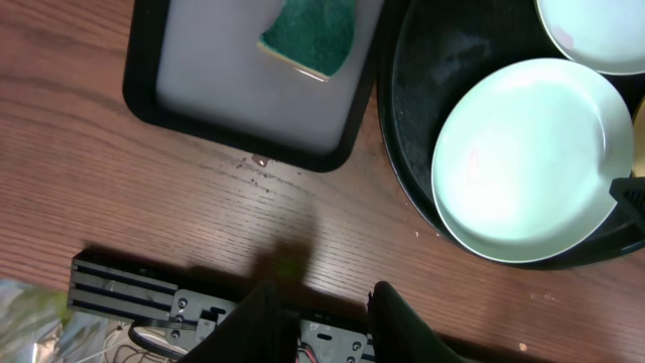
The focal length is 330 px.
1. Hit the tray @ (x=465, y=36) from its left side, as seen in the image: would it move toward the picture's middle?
no
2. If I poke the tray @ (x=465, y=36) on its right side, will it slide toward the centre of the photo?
yes
